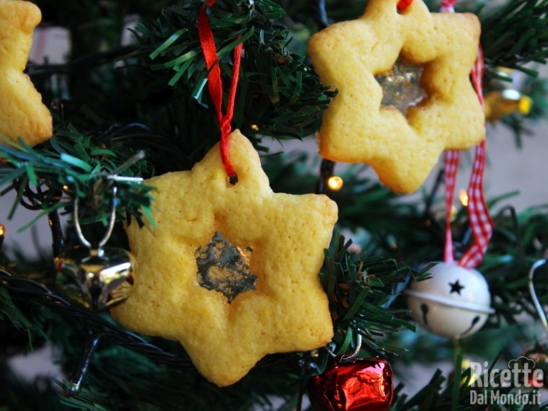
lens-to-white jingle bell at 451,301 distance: 0.323 m
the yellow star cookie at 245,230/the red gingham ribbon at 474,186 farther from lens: the red gingham ribbon
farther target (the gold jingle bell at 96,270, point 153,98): point 153,98
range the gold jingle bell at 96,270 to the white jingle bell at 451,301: 0.134 m
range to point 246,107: 0.297 m
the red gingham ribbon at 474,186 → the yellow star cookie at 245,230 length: 0.106 m
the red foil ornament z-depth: 0.276 m
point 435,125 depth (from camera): 0.302 m
